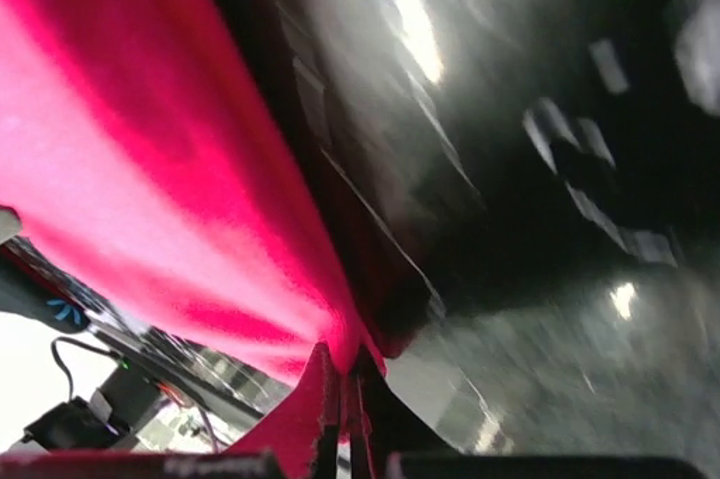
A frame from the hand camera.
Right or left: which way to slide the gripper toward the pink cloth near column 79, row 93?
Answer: left
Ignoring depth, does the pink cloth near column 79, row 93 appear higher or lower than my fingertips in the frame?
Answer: higher
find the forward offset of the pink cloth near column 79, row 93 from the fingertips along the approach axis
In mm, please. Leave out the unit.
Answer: 14
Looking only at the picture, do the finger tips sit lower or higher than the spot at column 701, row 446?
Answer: higher
